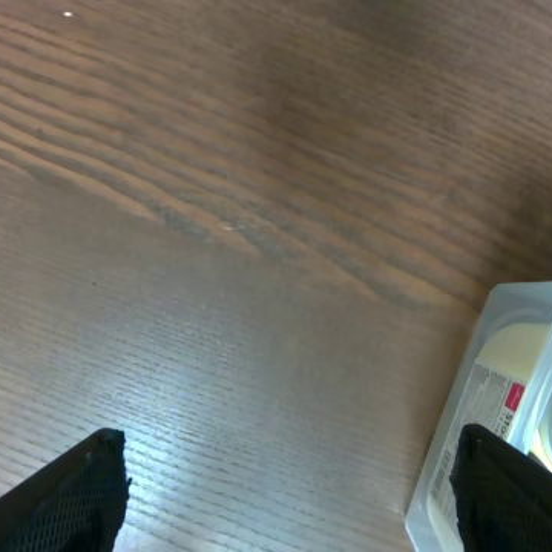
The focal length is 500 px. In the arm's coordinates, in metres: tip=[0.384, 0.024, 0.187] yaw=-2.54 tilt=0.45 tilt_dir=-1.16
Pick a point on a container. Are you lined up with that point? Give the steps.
Container: pixel (543, 316)
Where the gripper would land: (246, 328)
Gap right in the image ≈ 0.132 m
Gap up in the image ≈ 0.015 m
Image right, in the arm's axes = (cos(yaw), sin(yaw)) = (cos(-2.54), sin(-2.54)) = (-0.824, -0.566)
Image up, in the arm's axes = (-sin(yaw), cos(yaw)) = (0.566, -0.824)
Move = gap right × image right + gap up × image up = 0.132 × (-0.824, -0.566) + 0.015 × (0.566, -0.824) = (-0.100, -0.087) m
New position = tip + move = (0.384, 0.024) + (-0.100, -0.087) = (0.284, -0.063) m
Distance to move = √((-0.100)² + (-0.087)²) = 0.133 m
Lined up (within 0.02 m)? 0.133 ≥ 0.02, so no
